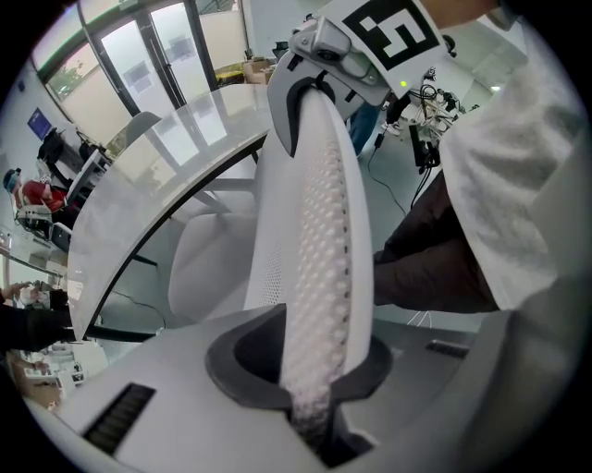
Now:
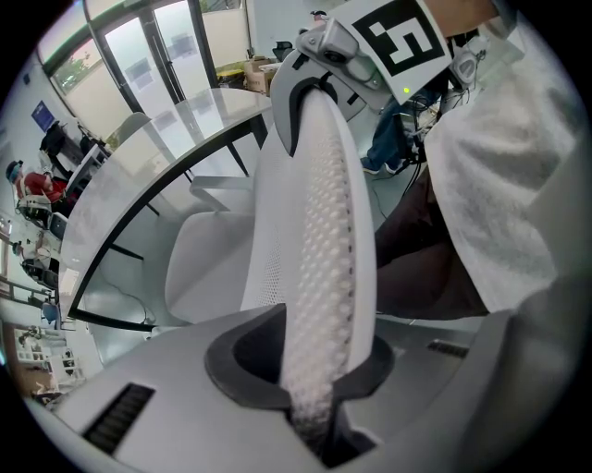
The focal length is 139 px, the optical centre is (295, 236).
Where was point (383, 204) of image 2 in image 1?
[395, 198]
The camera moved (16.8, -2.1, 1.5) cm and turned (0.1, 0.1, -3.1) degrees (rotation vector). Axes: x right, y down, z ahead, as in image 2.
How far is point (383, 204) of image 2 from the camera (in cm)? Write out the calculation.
Match in image 1: (395, 198)
Lens distortion: too large to triangulate
Depth by eye ≈ 107.1 cm
